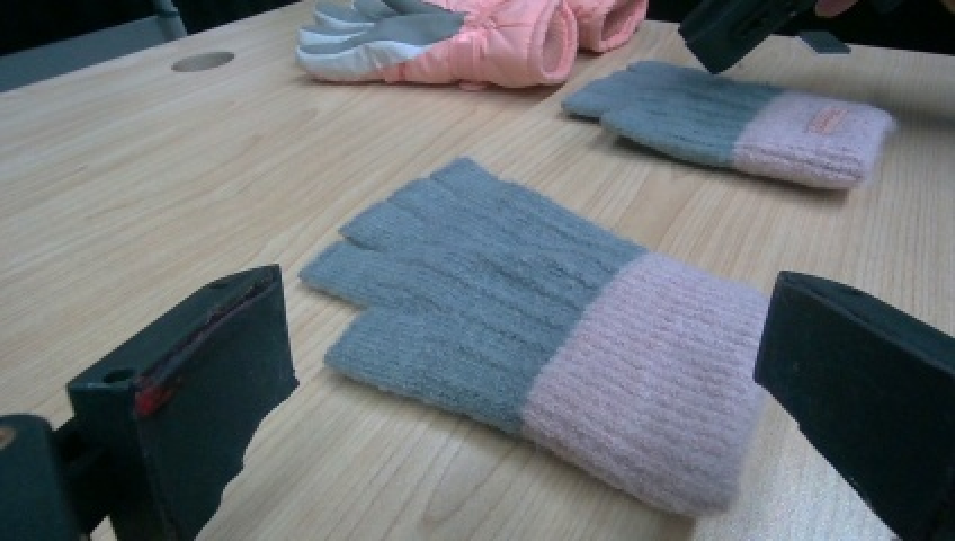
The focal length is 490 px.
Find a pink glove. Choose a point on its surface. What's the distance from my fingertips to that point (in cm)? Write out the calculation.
Where the fingertips would meet: at (519, 303), depth ≈ 11.4 cm
Pink glove: at (503, 41), depth ≈ 29.0 cm
Ahead = object depth - fingertip depth = 29.0 - 11.4 = 17.6 cm
Right of the fingertips ≈ 0.6 cm
Down from the fingertips ≈ -14.4 cm
Distance = sqrt(ahead^2 + right^2 + down^2) = sqrt(17.6^2 + 0.6^2 + (-14.4)^2) = 22.7 cm
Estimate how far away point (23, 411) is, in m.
0.152
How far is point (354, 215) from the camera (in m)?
0.223
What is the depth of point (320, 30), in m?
0.361
